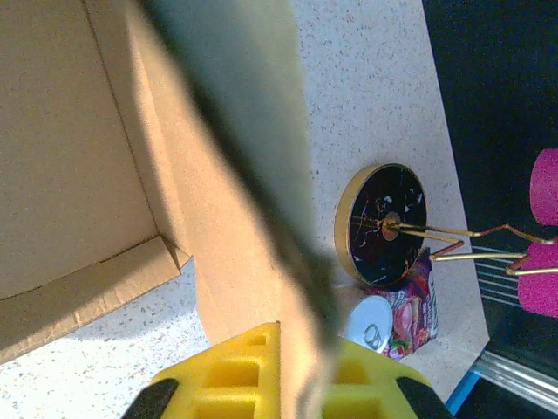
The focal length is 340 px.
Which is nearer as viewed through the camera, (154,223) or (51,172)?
(51,172)

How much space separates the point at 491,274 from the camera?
586 millimetres

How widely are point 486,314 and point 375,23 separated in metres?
0.56

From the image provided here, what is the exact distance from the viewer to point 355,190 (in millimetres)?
387

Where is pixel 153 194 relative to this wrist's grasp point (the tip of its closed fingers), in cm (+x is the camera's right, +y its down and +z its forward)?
(-10.0, -4.9, 17.4)

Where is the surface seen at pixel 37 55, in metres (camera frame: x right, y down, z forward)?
(-0.160, -0.104, 0.223)

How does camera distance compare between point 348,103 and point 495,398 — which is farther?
point 495,398

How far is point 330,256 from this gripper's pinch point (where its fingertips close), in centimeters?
31.3

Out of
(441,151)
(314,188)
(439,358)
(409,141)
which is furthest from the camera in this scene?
(439,358)

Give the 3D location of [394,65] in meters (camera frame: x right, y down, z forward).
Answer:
(0.143, -0.184, 0.424)

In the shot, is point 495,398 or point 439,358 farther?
point 495,398

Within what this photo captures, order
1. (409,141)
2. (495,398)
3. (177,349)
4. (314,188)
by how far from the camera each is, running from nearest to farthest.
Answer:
(177,349) → (314,188) → (409,141) → (495,398)

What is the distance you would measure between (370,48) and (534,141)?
0.800ft

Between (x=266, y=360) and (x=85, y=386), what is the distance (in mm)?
270

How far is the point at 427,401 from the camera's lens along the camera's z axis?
0.06 m

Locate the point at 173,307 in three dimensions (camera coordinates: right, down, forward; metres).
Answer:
(-0.094, 0.083, 0.300)

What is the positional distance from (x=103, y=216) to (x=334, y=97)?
26.2 cm

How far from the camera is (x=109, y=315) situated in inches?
10.66

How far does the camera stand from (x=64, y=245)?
251 mm

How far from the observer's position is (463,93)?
46.6 centimetres

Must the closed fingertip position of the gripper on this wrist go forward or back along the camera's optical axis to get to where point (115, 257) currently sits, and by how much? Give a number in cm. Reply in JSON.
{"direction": "forward", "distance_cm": 17.3}

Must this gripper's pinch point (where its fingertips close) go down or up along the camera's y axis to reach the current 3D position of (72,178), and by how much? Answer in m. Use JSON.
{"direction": "up", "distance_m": 0.060}

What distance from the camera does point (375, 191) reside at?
40.2 cm

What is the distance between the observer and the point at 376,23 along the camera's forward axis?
39.8 centimetres

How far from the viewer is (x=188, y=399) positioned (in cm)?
5.7

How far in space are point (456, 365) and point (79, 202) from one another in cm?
64.6

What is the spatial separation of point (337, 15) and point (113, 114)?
259 mm
